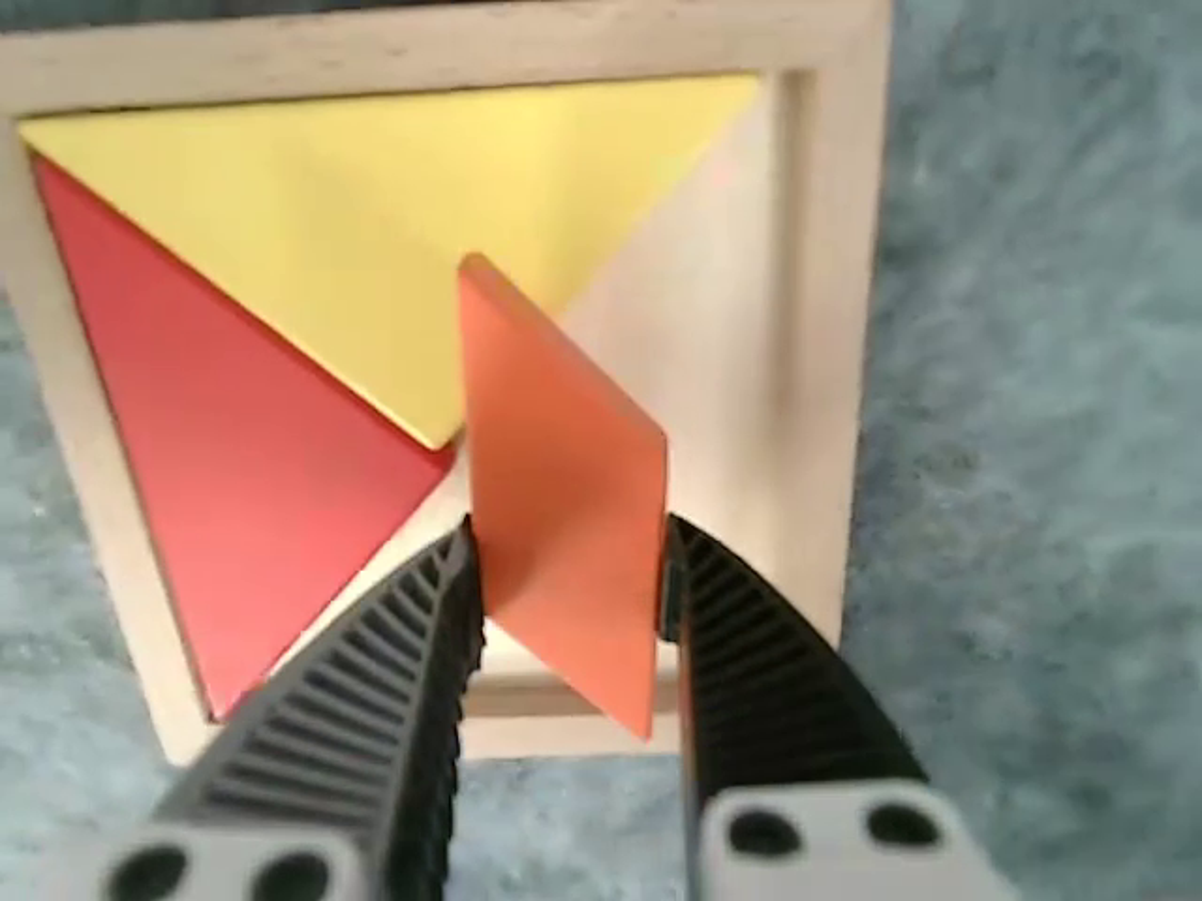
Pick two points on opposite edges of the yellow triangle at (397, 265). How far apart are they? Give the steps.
Actual span ≈ 4.6 cm
Edges: (388, 95), (407, 431)
Apparent span = √((407 − 388)² + (431 − 95)²) = 337 px
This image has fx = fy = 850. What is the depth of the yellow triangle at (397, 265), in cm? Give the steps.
Distance from the camera = focal length × actual span / apparent span = 850 × 4.6 / 337 = 11.6 cm
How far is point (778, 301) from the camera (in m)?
0.124
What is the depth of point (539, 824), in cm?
17.7
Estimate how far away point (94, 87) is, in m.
0.108
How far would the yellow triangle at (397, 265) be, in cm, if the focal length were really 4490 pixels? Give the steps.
Distance from the camera = focal length × actual span / apparent span = 4490 × 4.6 / 337 = 61.3 cm
